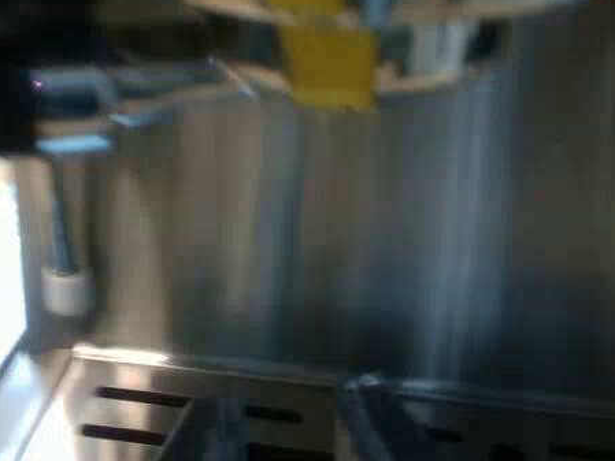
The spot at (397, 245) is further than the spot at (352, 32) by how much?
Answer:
0.110 m.
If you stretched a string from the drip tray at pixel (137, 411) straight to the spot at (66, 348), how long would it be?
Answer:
0.041 m.
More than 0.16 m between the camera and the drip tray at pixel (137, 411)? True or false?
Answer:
True.
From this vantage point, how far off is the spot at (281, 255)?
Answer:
0.248 m.
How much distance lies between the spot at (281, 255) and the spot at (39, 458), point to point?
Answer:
0.092 m.
